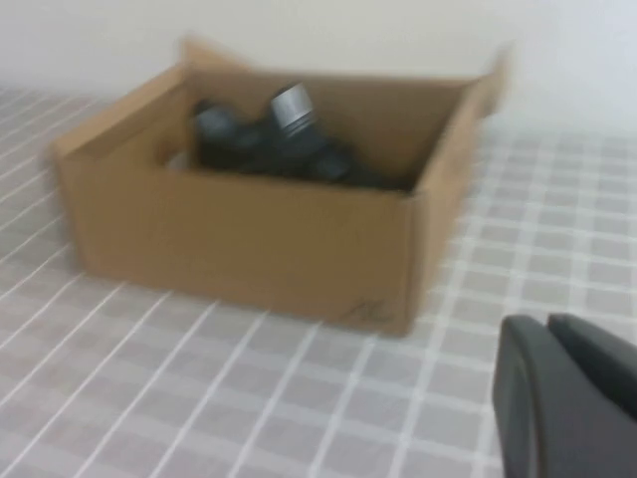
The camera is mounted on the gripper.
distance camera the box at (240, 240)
47.5 cm
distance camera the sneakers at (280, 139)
56.7 cm
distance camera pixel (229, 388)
43.3 cm
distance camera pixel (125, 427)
41.1 cm
